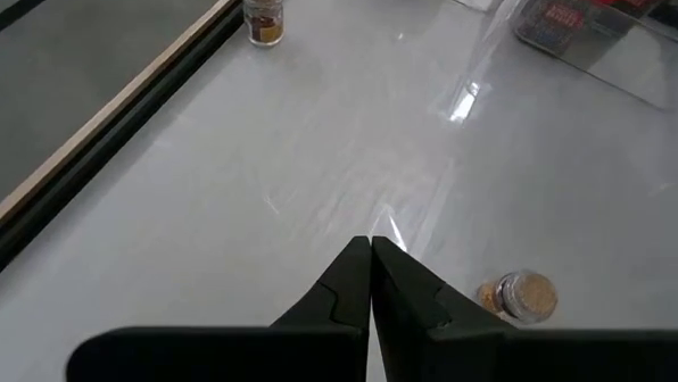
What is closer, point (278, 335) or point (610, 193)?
point (278, 335)

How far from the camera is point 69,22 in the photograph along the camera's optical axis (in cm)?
144.8

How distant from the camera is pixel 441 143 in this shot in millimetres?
388

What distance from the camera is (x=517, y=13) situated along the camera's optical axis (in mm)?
487

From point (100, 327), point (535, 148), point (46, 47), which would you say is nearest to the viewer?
point (100, 327)

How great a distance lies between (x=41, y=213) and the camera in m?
0.296

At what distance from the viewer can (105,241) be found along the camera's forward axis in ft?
0.998

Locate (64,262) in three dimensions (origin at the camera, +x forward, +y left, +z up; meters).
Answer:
(0.293, 0.221, -0.057)

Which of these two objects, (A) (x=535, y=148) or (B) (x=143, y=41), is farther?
(B) (x=143, y=41)

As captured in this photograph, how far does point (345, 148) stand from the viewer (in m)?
0.370

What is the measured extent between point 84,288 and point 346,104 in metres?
0.289

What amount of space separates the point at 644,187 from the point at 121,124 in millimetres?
540

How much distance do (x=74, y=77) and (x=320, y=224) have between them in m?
1.465

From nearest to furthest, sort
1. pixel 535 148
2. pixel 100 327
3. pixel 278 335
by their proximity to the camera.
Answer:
pixel 278 335, pixel 100 327, pixel 535 148

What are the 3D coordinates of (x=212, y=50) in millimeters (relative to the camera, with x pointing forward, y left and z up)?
(394, 136, 151)

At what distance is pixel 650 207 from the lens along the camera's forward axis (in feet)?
1.275

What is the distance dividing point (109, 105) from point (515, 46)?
46.9 centimetres

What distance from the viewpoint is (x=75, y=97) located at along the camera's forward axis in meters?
1.314

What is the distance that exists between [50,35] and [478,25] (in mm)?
1647

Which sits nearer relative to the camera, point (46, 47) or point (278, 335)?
point (278, 335)

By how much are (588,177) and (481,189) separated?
128 mm

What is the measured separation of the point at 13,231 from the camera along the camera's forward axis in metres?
0.286

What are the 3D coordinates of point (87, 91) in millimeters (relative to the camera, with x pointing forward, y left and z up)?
(1329, 918, 362)
